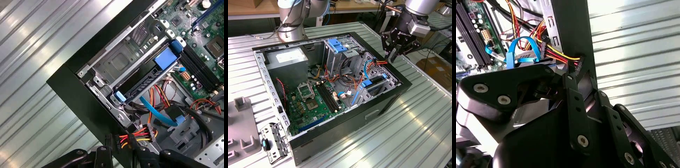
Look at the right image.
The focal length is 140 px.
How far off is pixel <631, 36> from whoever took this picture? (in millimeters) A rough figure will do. 330 millimeters
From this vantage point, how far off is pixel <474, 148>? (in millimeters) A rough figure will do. 529 millimeters
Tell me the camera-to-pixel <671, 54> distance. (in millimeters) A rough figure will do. 355 millimeters
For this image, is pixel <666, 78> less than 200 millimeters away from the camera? Nope
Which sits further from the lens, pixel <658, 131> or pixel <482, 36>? Pixel <658, 131>
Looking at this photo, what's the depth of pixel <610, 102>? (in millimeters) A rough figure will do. 432 millimeters
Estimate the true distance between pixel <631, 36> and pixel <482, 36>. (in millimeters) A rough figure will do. 344 millimeters
